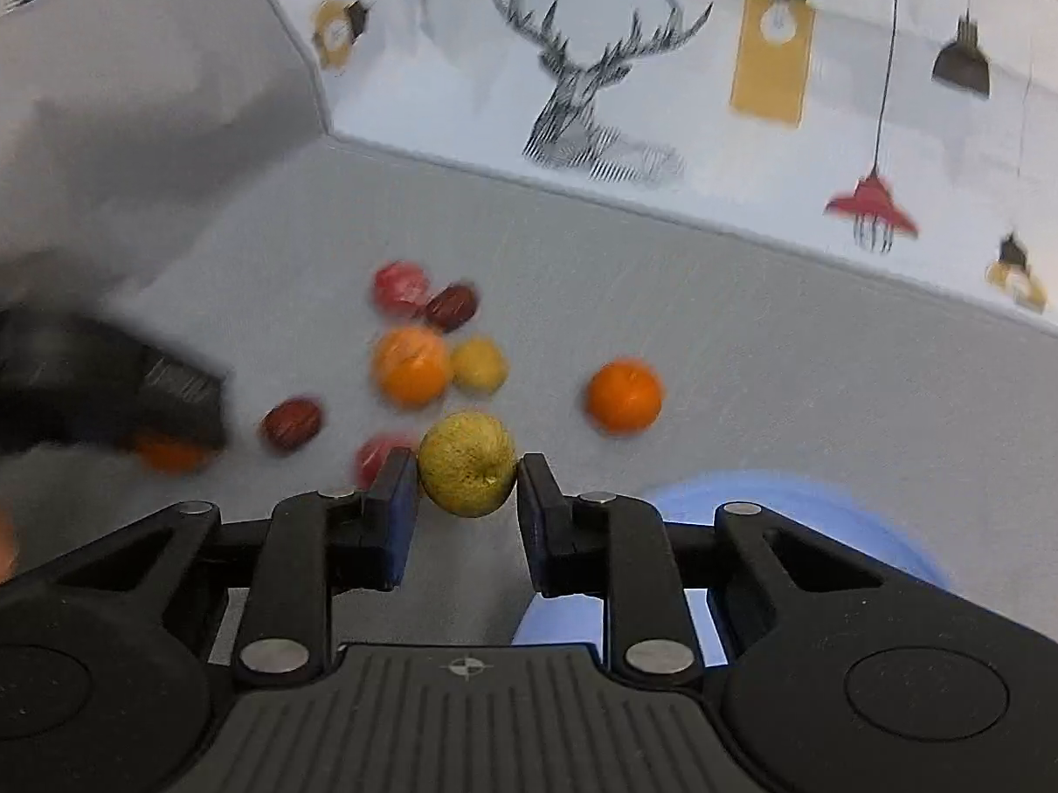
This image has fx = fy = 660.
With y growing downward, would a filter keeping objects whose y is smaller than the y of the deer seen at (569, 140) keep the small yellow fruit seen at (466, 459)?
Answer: No
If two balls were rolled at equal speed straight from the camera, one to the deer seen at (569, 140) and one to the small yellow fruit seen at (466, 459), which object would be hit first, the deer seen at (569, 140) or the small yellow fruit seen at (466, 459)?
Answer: The small yellow fruit
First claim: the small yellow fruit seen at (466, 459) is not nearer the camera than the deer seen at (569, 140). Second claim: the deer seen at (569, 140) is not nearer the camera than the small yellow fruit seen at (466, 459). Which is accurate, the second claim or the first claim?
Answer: The second claim
